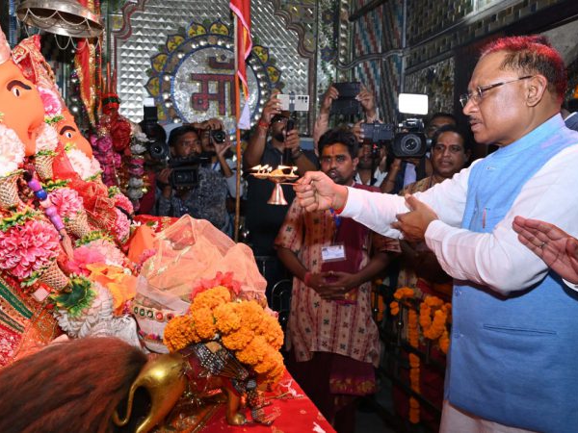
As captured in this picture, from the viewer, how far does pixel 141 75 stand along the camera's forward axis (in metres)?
8.18

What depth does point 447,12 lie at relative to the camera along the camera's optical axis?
255 inches

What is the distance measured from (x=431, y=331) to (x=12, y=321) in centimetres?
253

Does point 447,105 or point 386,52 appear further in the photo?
point 386,52

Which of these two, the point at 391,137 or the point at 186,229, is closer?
the point at 186,229

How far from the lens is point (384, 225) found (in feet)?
8.70

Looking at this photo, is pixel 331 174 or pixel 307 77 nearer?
pixel 331 174

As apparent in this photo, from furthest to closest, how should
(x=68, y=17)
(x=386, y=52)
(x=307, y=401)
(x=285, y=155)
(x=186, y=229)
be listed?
(x=386, y=52) > (x=285, y=155) > (x=68, y=17) > (x=186, y=229) > (x=307, y=401)

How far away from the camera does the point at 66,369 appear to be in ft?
2.88

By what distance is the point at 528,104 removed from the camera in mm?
2131

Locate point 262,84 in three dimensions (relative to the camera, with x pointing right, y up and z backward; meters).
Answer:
(-0.42, 2.07, -8.68)

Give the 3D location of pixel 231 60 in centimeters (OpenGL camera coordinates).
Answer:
(-87, 238, -843)

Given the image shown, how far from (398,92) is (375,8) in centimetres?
152

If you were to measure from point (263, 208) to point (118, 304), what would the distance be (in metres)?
3.33

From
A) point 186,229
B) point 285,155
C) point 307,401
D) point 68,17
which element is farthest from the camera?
point 285,155

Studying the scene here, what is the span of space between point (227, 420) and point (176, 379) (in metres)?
0.47

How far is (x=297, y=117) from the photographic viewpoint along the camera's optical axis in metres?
8.84

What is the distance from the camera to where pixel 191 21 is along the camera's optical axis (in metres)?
8.30

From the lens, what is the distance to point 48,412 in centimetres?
83

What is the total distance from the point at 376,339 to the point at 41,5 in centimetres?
288

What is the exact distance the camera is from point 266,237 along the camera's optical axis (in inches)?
205

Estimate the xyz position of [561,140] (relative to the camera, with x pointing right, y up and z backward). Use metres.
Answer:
(0.98, 0.28, -2.07)

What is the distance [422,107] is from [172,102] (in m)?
4.17
